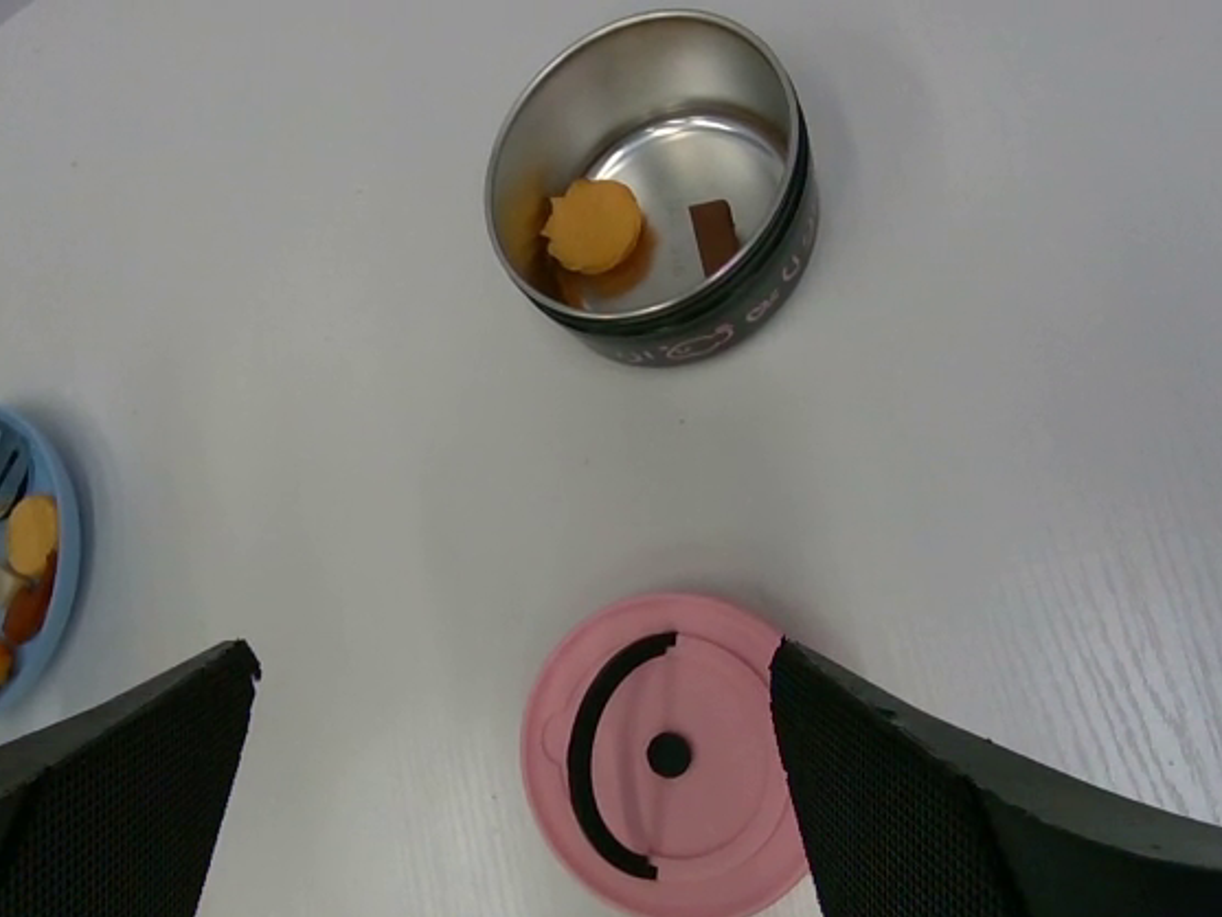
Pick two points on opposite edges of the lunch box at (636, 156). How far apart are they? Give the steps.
Physical size ≈ 12.8 cm
Opposite edges: (565, 50), (751, 329)
Apparent size = √((751 − 565)² + (329 − 50)²) = 335 px
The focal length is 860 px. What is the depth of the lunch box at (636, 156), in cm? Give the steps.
Distance from the camera = focal length × physical size / apparent size = 860 × 12.8 / 335 = 32.9 cm
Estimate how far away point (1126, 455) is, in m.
0.284
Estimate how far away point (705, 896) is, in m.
0.309
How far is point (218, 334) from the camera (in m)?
0.477
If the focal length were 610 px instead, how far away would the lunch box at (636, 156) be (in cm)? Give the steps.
Distance from the camera = focal length × physical size / apparent size = 610 × 12.8 / 335 = 23.3 cm
